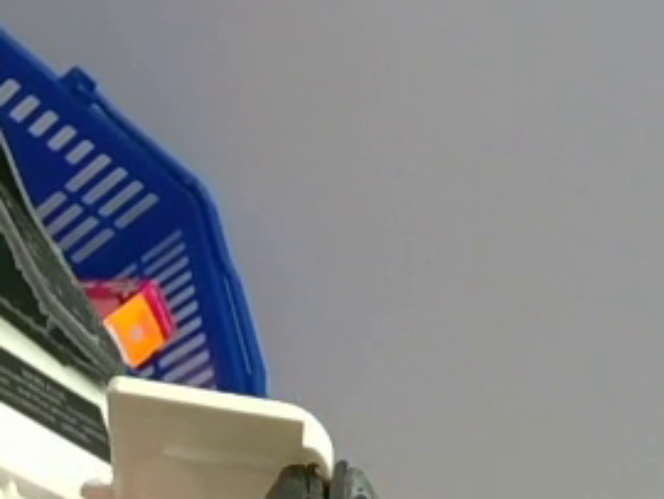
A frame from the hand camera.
the surface at [281, 293] depth estimate	0.74 meters
the surface at [60, 281] depth estimate	0.20 meters
the surface at [185, 222] depth estimate	0.73 meters
the surface at [261, 153] depth estimate	0.74 meters
the surface at [178, 222] depth estimate	0.73 meters
the surface at [512, 220] depth estimate	0.70 meters
lens-to-surface at [77, 8] distance	0.76 meters
distance between the surface at [60, 281] and the surface at [281, 293]	0.54 meters
